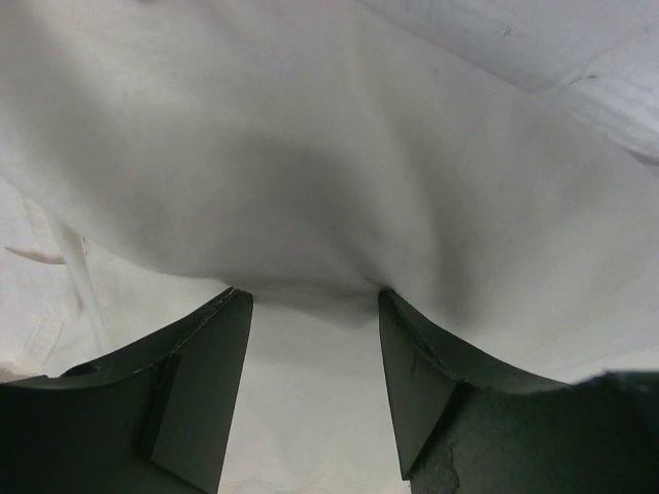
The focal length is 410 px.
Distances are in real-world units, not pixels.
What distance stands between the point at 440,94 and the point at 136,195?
0.099 metres

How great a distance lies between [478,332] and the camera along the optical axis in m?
0.155

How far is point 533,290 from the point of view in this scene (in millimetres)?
141

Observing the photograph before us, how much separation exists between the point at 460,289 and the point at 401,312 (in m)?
0.041

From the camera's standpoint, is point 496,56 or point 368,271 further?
point 368,271

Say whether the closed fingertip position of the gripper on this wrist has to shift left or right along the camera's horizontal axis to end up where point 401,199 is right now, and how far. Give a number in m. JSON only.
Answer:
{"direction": "right", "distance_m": 0.029}

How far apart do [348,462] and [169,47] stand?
209 mm

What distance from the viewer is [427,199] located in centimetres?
12.4

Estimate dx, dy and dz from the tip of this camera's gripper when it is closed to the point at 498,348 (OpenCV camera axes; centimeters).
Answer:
(7.4, 2.1, 0.9)

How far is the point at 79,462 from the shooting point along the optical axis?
56 millimetres

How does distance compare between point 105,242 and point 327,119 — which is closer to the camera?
point 327,119

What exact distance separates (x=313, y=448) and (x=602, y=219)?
17.2cm

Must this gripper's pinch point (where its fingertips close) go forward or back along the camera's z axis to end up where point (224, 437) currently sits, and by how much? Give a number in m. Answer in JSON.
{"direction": "back", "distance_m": 0.030}

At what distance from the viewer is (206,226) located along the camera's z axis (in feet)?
0.445

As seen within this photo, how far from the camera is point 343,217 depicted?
0.130 metres

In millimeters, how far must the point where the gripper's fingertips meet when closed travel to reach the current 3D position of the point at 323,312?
10

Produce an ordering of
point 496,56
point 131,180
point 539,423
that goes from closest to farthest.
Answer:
point 539,423 → point 496,56 → point 131,180

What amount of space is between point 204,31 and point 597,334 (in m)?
0.167

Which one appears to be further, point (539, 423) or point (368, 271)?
point (368, 271)

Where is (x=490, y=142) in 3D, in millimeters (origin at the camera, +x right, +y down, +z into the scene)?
(48, -31, 114)

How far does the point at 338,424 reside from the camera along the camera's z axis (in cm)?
19.5

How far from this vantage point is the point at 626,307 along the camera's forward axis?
0.461 feet

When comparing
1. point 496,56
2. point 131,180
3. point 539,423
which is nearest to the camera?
point 539,423

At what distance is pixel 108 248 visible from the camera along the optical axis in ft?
0.476

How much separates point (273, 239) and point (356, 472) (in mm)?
157

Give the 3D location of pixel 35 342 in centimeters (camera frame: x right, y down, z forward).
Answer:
(-13.5, 4.2, 18.8)

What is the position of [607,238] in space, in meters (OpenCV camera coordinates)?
(0.091, -0.004, 0.127)
